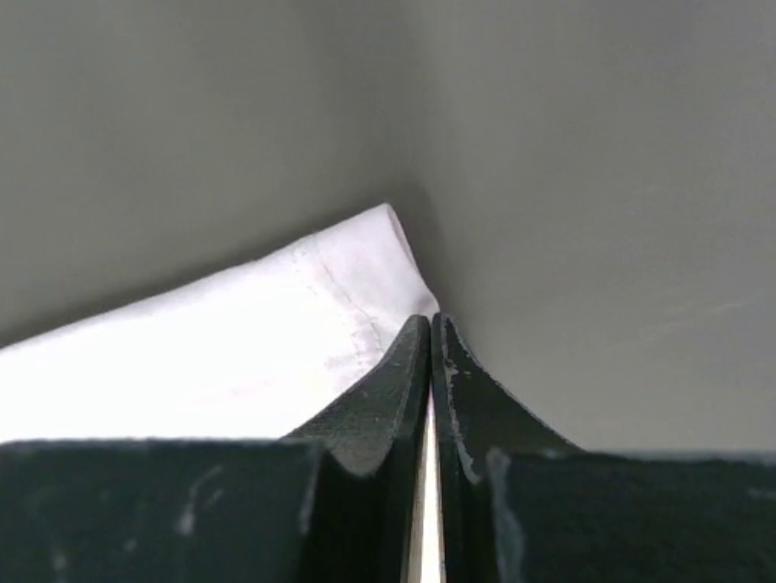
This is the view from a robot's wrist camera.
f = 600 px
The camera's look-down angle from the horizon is 67 deg.
